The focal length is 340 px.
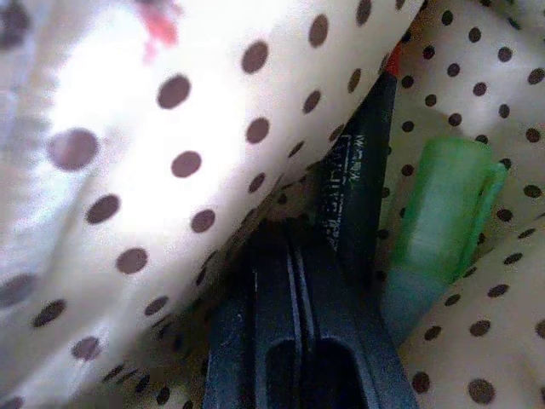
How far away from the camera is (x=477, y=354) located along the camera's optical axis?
0.062 metres

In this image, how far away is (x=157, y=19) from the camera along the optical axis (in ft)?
0.151

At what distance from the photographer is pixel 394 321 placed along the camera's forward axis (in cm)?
8.5

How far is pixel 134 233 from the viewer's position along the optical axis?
5.4 cm

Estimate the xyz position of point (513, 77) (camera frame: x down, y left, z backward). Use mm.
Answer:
(-35, -68, -92)

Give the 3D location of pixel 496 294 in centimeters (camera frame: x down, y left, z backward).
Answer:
(1.9, -4.7, -6.8)

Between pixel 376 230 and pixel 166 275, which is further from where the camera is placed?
pixel 376 230

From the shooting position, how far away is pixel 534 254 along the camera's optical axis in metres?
0.073

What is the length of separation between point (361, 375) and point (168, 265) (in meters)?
0.036

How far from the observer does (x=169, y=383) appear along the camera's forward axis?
0.263 ft

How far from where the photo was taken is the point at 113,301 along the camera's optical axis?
0.056m

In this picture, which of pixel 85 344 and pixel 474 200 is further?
pixel 474 200

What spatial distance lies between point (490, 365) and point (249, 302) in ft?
0.146

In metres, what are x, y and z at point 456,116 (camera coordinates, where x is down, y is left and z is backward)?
(-0.025, -0.054, -0.096)

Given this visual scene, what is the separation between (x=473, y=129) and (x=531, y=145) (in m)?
0.015

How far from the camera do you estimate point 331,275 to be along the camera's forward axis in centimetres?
6.7

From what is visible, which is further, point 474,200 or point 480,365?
point 474,200

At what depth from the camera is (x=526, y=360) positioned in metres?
0.056
